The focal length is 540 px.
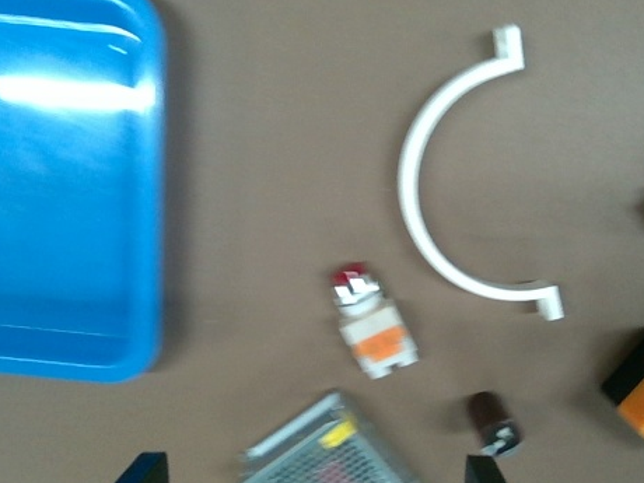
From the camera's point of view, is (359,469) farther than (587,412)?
No

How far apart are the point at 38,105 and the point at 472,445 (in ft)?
1.309

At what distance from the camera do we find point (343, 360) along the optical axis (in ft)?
1.326

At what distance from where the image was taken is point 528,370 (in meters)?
0.400

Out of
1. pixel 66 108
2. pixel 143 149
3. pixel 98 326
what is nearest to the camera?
pixel 143 149

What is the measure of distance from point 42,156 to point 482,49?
30.4cm

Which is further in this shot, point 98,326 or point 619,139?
point 98,326

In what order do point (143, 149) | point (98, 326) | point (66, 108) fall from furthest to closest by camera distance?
point (98, 326) > point (66, 108) > point (143, 149)

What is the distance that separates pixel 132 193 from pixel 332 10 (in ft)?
0.596

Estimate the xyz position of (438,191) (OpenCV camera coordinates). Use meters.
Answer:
(0.082, -0.035, 0.378)

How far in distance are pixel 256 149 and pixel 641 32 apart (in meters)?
0.266

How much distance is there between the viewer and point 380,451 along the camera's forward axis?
1.269ft

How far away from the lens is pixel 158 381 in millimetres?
413

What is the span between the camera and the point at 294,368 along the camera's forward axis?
0.407 m

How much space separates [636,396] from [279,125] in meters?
0.315

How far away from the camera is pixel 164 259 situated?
1.295ft

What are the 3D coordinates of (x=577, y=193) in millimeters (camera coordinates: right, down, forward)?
(180, -33, 375)

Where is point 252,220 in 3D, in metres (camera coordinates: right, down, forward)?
(-0.048, -0.014, 0.387)

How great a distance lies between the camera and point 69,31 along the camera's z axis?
36.7 cm

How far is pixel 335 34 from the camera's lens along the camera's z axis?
1.192 ft

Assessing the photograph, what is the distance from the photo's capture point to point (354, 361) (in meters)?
0.404

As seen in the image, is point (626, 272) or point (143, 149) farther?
point (626, 272)

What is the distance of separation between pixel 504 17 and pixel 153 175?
0.249m
